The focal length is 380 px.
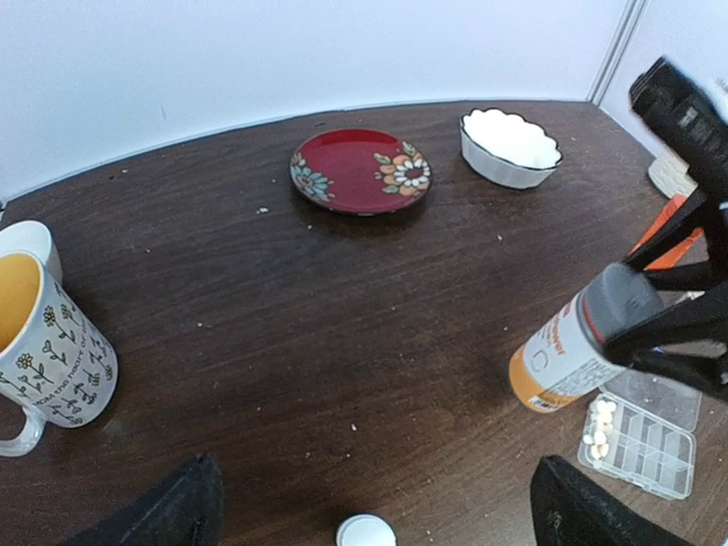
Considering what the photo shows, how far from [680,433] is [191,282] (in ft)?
1.592

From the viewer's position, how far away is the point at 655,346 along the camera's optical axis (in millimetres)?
137

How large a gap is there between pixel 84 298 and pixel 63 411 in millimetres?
136

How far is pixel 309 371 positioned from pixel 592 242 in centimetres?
35.8

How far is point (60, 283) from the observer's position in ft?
0.906

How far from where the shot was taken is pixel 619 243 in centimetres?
42.0

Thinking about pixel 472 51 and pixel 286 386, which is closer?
pixel 286 386

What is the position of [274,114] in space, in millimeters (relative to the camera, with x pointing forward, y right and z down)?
(504, -144, -245)

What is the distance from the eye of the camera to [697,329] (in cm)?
11.2

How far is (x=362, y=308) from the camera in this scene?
32.6 cm

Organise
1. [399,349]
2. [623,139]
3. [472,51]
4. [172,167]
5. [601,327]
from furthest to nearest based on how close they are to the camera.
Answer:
[623,139], [472,51], [172,167], [399,349], [601,327]

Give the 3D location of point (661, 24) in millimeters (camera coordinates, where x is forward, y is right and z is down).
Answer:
(512, 596, -539)

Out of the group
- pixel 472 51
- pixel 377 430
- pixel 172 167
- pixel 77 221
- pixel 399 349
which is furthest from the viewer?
pixel 472 51

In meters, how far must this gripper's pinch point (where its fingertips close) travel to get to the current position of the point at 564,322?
0.150

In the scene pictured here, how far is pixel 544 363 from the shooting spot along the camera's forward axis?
0.688ft

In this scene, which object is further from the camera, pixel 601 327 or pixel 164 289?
pixel 164 289

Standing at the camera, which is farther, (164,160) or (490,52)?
(490,52)

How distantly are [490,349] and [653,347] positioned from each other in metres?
0.181

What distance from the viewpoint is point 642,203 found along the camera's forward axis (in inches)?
19.20

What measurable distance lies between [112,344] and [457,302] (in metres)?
0.311

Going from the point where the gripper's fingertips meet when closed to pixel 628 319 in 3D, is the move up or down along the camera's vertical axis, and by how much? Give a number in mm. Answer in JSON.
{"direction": "up", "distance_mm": 35}

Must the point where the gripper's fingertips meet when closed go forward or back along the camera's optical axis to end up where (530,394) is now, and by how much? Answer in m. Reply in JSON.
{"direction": "forward", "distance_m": 0.133}

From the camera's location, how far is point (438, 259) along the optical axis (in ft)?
1.208

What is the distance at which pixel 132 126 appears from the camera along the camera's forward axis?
419mm

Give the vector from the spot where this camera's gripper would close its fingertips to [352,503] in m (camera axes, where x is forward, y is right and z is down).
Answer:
(0.139, -0.017, 0.097)

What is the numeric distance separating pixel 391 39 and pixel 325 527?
23.01 inches

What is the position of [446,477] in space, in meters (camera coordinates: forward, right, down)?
(0.249, 0.052, 0.139)
